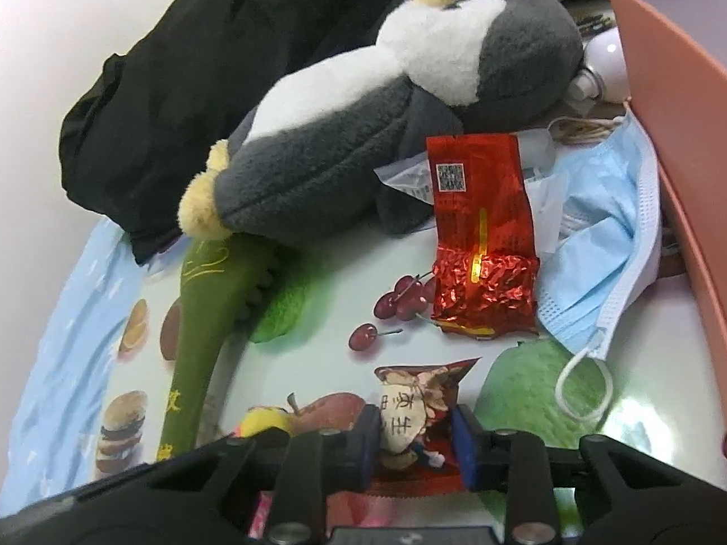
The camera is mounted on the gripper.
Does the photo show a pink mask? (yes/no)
No

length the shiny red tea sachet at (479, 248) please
0.100 m

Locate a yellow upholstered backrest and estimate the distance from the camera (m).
I don't see the yellow upholstered backrest anywhere in the frame.

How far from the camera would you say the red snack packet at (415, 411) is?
0.137 m

